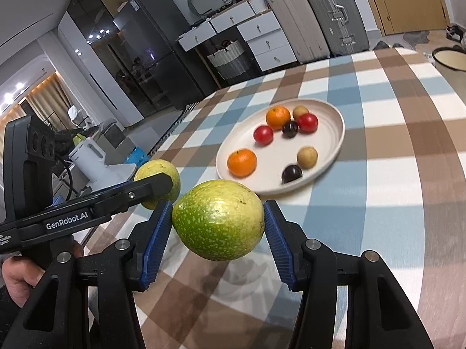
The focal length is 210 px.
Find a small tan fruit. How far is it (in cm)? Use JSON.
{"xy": [306, 157], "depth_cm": 23.2}
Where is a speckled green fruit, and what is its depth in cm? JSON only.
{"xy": [219, 217], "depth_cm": 9.9}
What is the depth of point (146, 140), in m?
2.69
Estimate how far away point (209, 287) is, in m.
0.19
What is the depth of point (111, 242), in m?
0.35
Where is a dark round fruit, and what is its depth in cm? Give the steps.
Pixel: (291, 173)
Opposite edges: (281, 177), (301, 169)
Size in pixels = √((301 - 281)² + (177 - 169)²) = 22 px
Physical size ≈ 2.5 cm
Depth = focal length · physical size / size in pixels = 210 · 2.5 / 22 = 23.9 cm
